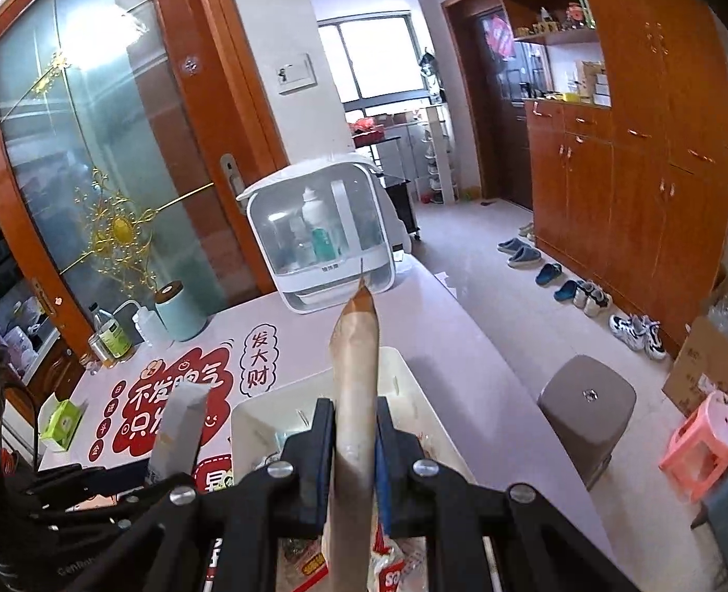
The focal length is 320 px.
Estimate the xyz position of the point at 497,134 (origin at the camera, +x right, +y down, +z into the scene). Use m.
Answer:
(1.308, -1.605, 2.655)

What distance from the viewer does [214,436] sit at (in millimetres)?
457

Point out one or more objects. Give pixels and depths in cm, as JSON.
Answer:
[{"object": "white cabinet", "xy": [318, 235], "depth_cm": 63.3}, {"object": "tan biscuit pack", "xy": [356, 382], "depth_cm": 10.0}]

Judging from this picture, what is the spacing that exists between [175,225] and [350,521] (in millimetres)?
843

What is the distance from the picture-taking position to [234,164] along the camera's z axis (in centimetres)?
66.3

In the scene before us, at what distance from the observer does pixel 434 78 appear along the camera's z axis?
2.583 meters

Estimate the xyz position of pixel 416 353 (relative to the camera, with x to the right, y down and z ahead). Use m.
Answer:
(0.087, 0.094, 0.520)

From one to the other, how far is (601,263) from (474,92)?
2.045 meters

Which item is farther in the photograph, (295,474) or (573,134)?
(573,134)

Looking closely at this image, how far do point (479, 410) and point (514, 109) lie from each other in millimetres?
2836

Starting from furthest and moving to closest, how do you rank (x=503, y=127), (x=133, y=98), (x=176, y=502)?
(x=503, y=127) > (x=133, y=98) > (x=176, y=502)

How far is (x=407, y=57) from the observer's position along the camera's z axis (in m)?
2.780

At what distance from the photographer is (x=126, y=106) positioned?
53.0 cm

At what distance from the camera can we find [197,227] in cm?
74.2

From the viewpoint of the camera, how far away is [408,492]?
0.072m

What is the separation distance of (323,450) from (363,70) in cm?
366.5

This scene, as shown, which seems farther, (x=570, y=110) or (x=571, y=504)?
(x=570, y=110)

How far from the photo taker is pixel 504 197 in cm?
298.1
